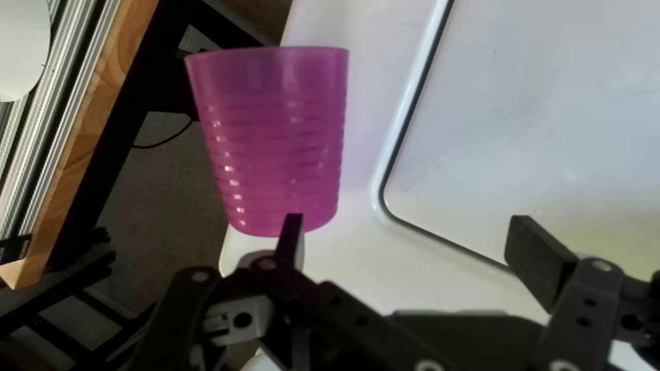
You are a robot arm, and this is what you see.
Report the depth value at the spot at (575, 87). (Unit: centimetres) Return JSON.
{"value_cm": 17.1}
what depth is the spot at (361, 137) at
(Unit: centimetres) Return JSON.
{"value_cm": 20.9}
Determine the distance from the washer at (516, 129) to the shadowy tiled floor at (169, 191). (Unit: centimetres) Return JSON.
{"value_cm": 142.6}
